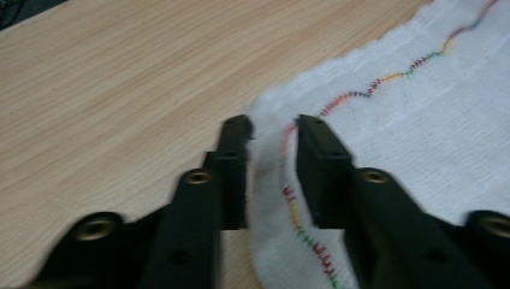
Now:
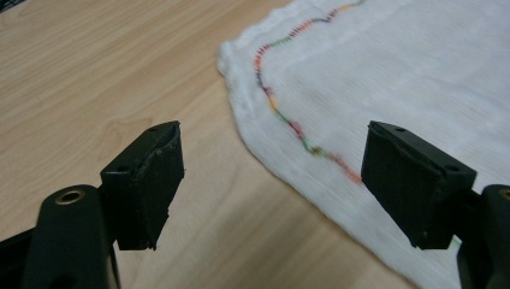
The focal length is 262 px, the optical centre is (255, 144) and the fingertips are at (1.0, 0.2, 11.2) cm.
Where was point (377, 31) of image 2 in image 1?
[432, 115]
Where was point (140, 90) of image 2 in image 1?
[126, 171]
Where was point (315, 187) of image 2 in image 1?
out of view
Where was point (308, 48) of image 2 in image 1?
[343, 134]
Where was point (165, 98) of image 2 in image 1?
[156, 185]
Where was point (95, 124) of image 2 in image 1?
[64, 216]
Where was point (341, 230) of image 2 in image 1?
out of view
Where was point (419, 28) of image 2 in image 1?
[486, 118]
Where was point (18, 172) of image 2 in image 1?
out of view
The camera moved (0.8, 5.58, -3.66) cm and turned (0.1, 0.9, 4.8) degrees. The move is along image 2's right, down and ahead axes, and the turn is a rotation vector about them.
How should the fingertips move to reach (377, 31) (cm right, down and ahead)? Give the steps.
In image 1: (432, 115)
Lens distortion: small
Without the rotation = (432, 115) rotated by (-0.1, -0.9, -4.8) degrees = (423, 101)
Disparity in y = 101 - 31 = 70 px
Pixels from centre = 101 - 144 = -43 px
Depth = (focal length * move down - pixels from centre * move ahead) / disparity = (262 * 5.58 - (-43) * (-3.66)) / 70 = (1461.96 - 157.38) / 70 = 1304.58 / 70 = 18.6 cm
Right of the camera = (x - centre x) * depth / focal length = (377 - 255) * 18.6 / 262 = 8.7 cm
Down from the camera = (y - centre y) * depth / focal length = (31 - 144) * 18.6 / 262 = -8.0 cm
Offset = (right, down, depth) - fingertips = (8.7, -8.0, 18.6) - (1.0, 0.2, 11.2) = (7.7, -8.2, 7.4) cm
Between the fingers? no
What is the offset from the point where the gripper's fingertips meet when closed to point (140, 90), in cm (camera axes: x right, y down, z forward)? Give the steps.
In image 1: (126, 171)
Lens distortion: small
Without the rotation = (126, 171) rotated by (-0.1, -0.9, -4.8) degrees = (124, 183)
Disparity in y = 183 - 90 = 93 px
Pixels from centre = 183 - 144 = 39 px
Depth = (focal length * move down - pixels from centre * move ahead) / disparity = (262 * 5.58 - 39 * (-3.66)) / 93 = (1461.96 - (-142.74)) / 93 = 1604.7 / 93 = 17.3 cm
Right of the camera = (x - centre x) * depth / focal length = (140 - 255) * 17.3 / 262 = -7.6 cm
Down from the camera = (y - centre y) * depth / focal length = (90 - 144) * 17.3 / 262 = -3.6 cm
Offset = (right, down, depth) - fingertips = (-7.6, -3.6, 17.3) - (1.0, 0.2, 11.2) = (-8.6, -3.8, 6.1) cm
Between the fingers? no
